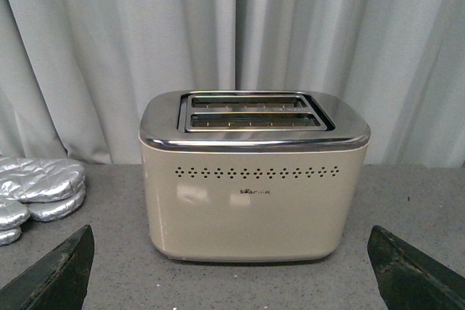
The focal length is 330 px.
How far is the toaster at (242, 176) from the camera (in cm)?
35.3
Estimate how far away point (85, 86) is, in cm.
55.7
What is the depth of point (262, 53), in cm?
53.9
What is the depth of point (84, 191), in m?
0.53
